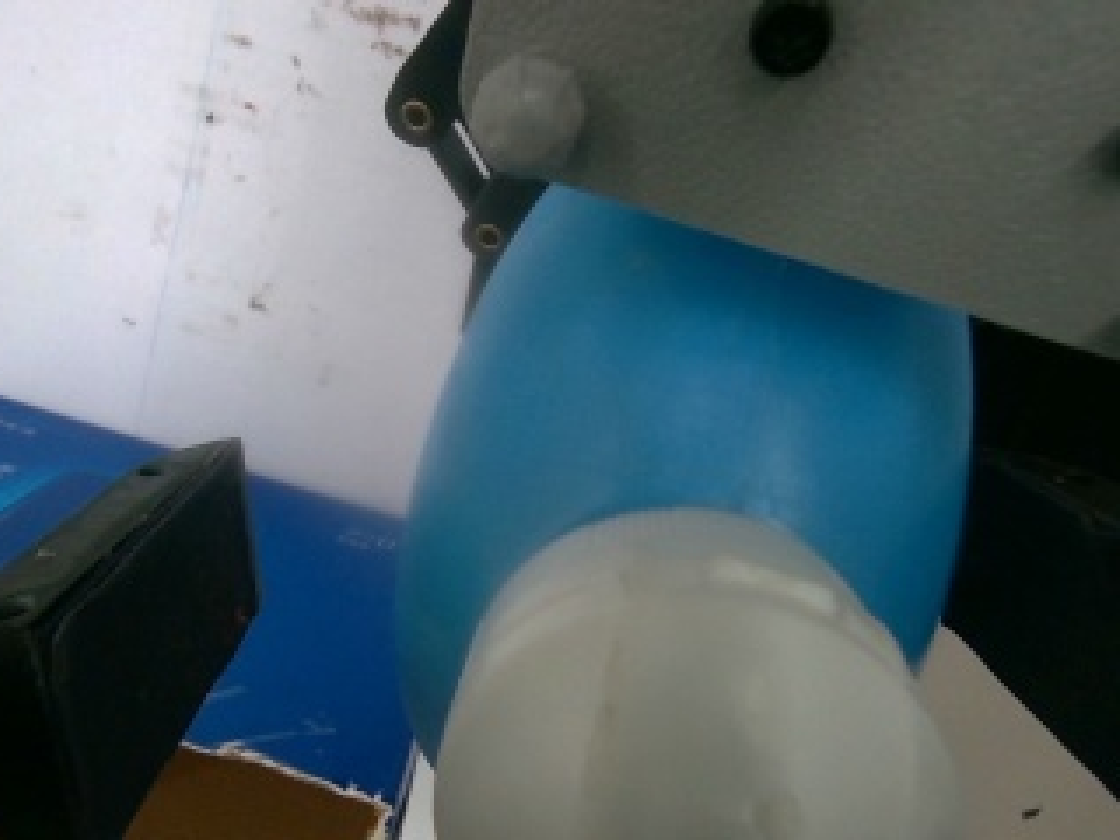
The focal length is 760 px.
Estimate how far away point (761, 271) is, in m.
0.071
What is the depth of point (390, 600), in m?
0.283
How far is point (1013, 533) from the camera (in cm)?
8.3
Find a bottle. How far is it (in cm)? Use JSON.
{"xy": [617, 421], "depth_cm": 7.1}
